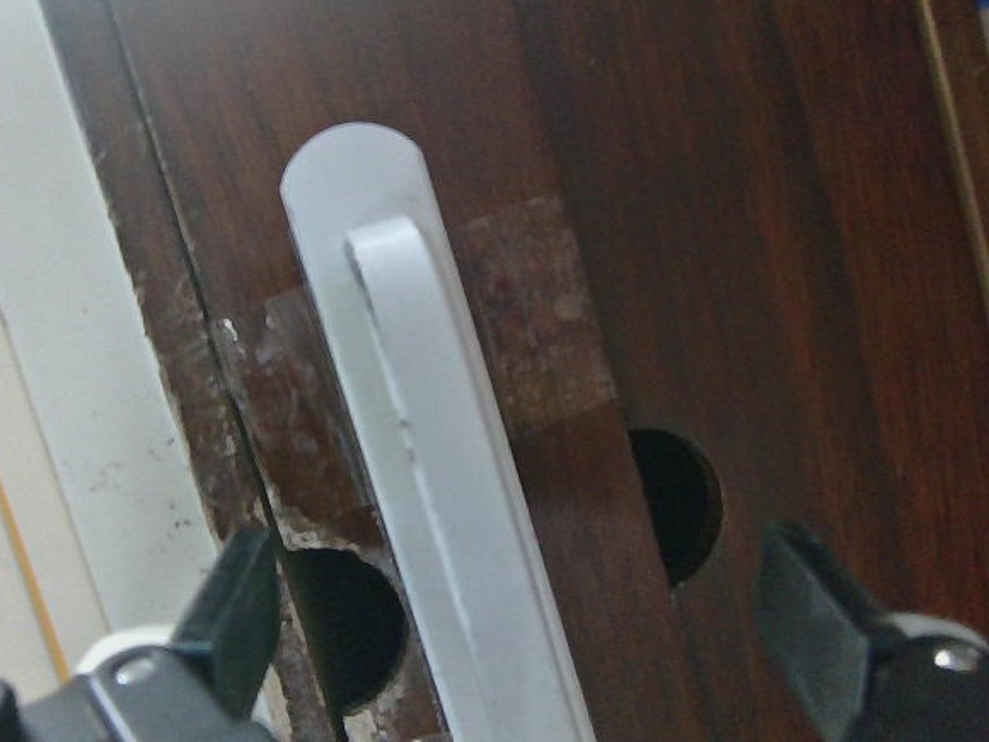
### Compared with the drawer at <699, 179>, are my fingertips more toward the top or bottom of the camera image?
bottom

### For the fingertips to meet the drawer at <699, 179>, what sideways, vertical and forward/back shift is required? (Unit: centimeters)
4.4 right; 6.7 up; 4.3 forward

